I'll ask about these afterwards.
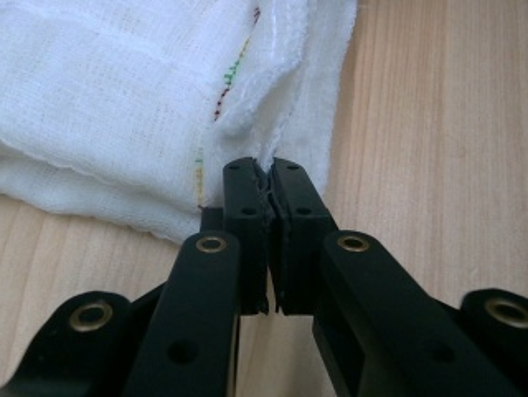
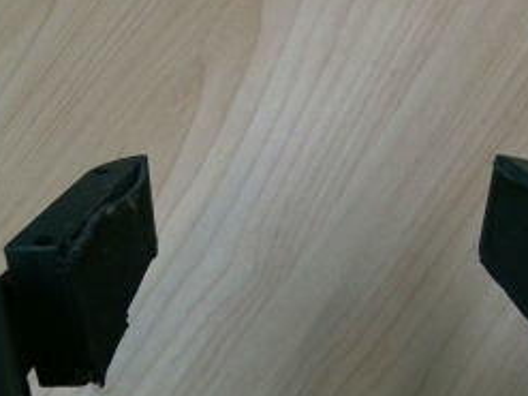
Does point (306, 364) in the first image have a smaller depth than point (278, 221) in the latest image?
yes

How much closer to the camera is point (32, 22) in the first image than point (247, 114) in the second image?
6.4 centimeters

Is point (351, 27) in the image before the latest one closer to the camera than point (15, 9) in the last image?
yes

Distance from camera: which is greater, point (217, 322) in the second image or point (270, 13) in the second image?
point (270, 13) in the second image

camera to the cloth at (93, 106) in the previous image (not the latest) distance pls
10.4 centimeters

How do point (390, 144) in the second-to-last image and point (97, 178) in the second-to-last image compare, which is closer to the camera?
point (97, 178) in the second-to-last image

